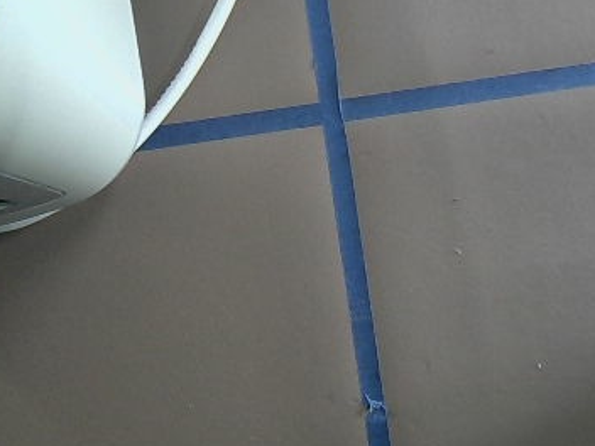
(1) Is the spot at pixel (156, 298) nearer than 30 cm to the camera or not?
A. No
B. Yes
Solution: A. No
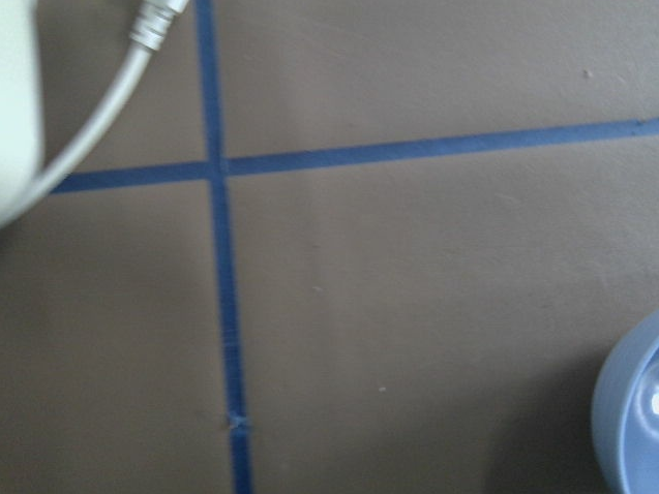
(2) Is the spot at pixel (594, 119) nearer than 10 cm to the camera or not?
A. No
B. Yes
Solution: A. No
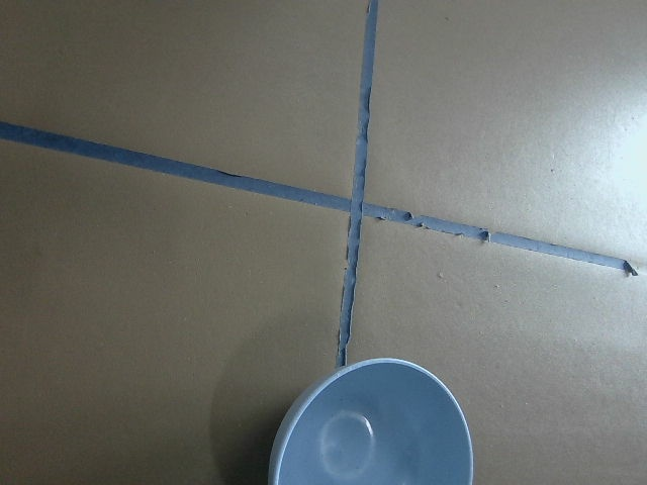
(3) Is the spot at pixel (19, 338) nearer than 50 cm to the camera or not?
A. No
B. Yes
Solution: B. Yes
